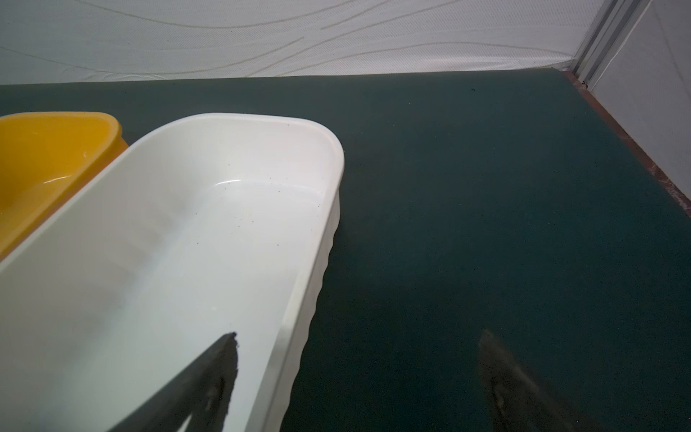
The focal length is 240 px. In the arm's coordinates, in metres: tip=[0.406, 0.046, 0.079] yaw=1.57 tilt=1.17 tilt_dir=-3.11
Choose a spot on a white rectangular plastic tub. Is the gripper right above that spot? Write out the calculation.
White rectangular plastic tub: at (183, 252)
Spot straight below the gripper: (358, 377)
Error right in the picture ~ -0.143 m
Error up in the picture ~ 0.079 m
Picture right, in the arm's axes = (cos(yaw), sin(yaw)) = (cos(1.57), sin(1.57)) = (0.001, 1.000)
Picture up, in the arm's axes = (-sin(yaw), cos(yaw)) = (-1.000, 0.001)
Move = error right * picture right + error up * picture up = -0.143 * (0.001, 1.000) + 0.079 * (-1.000, 0.001) = (-0.079, -0.143) m
Goal = tip + move = (0.406, 0.046) + (-0.079, -0.143) = (0.327, -0.097) m
Distance to move = sqrt((-0.079)**2 + (-0.143)**2) = 0.163 m
Lined up (within 0.02 m)? 0.163 >= 0.02, so no
